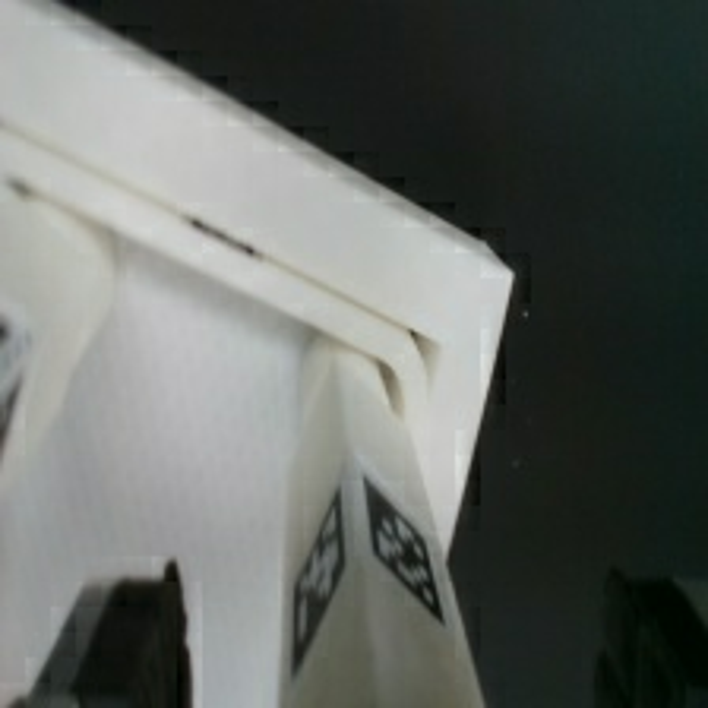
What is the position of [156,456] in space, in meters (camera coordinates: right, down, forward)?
(-0.079, 0.024, 0.195)

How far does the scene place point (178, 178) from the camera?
15.2 cm

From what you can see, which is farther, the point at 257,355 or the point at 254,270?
the point at 257,355

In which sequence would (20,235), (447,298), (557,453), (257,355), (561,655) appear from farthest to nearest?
(561,655), (557,453), (257,355), (447,298), (20,235)

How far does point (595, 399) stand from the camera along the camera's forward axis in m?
0.220

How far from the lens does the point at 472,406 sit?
179mm

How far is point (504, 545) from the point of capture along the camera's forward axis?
0.749 ft

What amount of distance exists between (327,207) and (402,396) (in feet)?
0.152

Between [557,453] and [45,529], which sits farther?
[557,453]

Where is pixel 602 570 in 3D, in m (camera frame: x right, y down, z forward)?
(0.115, 0.059, 0.238)

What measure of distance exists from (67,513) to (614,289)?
0.745ft

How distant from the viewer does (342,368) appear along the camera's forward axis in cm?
16.8

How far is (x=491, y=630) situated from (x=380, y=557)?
0.167 metres

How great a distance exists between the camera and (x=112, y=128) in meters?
0.147

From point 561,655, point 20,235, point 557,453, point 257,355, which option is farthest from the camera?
point 561,655

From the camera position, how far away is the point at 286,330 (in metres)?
0.192

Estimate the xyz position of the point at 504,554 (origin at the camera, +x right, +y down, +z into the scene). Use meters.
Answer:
(0.066, 0.053, 0.229)

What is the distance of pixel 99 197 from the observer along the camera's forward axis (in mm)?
151

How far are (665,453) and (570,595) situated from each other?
0.057 metres

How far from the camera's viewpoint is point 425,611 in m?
0.091

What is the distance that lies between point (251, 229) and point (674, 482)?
20.5 centimetres

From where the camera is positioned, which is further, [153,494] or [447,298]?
[153,494]

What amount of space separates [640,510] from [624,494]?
0.010m
